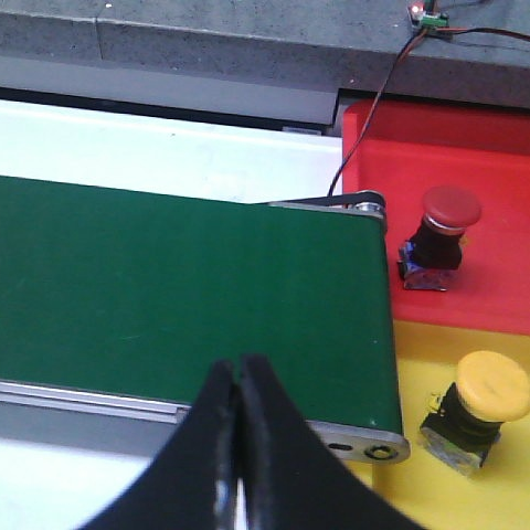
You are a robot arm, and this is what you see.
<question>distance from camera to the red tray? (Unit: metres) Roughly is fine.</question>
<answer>0.42</answer>
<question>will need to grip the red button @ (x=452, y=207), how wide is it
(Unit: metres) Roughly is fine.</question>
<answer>0.04</answer>
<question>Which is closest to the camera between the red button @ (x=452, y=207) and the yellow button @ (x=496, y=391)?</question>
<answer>yellow button</answer>
